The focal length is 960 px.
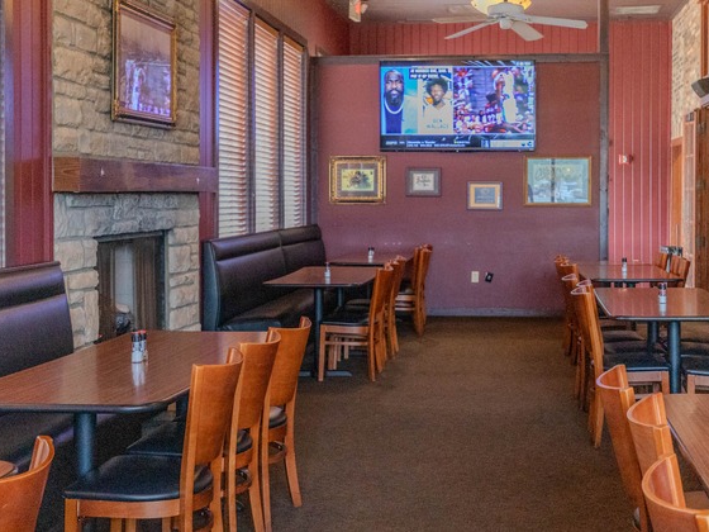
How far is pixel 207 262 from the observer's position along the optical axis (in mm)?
7170

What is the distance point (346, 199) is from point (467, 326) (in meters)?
2.15

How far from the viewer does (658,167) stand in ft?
44.8

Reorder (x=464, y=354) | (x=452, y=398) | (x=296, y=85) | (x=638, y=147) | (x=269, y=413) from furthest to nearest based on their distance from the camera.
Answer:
(x=638, y=147), (x=296, y=85), (x=464, y=354), (x=452, y=398), (x=269, y=413)

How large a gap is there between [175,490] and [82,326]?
2.21 metres

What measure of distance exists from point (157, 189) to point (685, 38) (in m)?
8.98

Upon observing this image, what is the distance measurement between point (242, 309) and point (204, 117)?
1546 millimetres

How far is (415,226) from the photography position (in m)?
11.4

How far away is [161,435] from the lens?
3.73 metres

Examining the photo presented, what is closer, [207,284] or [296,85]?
[207,284]

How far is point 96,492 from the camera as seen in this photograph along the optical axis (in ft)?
10.1

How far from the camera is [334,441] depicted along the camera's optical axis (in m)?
5.44

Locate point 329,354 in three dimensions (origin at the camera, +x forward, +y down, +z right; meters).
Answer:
(7.71, 0.70, -0.20)

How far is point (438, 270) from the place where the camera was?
1141cm

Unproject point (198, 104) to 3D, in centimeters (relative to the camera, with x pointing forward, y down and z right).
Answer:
(705, -118, -115)

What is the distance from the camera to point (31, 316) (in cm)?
433

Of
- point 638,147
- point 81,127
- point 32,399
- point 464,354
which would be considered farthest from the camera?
point 638,147

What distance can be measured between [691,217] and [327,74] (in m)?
5.00

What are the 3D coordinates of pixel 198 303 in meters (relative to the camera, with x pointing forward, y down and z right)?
(7.13, 0.28, -1.16)

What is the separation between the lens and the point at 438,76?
10993 mm

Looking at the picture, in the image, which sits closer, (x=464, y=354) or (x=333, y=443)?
(x=333, y=443)

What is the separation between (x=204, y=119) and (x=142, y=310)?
5.89ft

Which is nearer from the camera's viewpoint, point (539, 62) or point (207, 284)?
point (207, 284)
